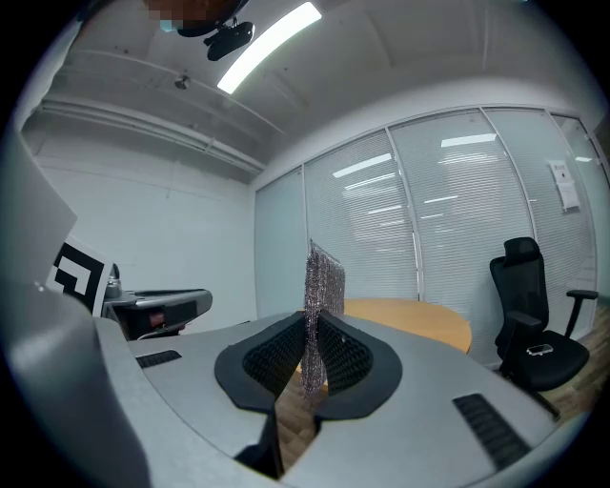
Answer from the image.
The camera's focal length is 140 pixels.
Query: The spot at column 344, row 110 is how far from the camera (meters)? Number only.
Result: 1.26
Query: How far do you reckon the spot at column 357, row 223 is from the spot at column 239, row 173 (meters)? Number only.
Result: 2.10
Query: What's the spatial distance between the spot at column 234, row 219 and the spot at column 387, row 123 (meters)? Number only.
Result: 2.23
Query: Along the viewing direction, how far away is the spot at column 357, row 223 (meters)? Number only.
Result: 1.20
